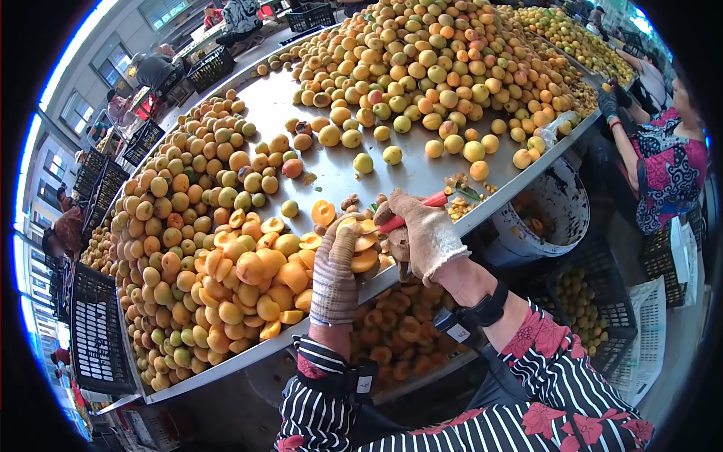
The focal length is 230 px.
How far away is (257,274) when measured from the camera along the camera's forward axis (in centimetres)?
34.0

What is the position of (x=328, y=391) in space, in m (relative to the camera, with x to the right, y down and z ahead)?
(-0.052, 0.206, 0.248)

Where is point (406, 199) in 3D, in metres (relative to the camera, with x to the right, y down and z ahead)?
(0.045, -0.040, 0.268)

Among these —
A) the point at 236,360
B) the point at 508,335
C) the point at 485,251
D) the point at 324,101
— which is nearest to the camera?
the point at 508,335

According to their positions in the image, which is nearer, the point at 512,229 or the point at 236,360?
the point at 236,360

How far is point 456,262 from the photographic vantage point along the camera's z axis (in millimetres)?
252

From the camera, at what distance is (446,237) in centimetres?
25.1

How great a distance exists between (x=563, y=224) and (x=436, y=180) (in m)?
0.518

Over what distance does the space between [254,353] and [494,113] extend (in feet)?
2.617

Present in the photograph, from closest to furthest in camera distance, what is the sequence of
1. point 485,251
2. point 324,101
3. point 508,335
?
point 508,335
point 324,101
point 485,251

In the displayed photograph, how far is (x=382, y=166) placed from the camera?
1.693ft

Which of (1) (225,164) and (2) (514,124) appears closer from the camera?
(2) (514,124)

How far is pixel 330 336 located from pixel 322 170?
0.376m

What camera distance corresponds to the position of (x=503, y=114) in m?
0.498

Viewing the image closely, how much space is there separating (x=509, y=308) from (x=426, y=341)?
0.304 m

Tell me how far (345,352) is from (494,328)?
0.664ft

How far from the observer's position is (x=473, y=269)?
0.250 meters

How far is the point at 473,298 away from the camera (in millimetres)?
254

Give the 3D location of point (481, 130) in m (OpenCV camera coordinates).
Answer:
(0.293, -0.264, 0.502)

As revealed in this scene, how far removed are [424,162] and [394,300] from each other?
323mm

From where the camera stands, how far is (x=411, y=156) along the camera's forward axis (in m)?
0.491

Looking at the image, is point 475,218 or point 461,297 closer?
point 461,297

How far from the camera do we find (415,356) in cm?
49.3
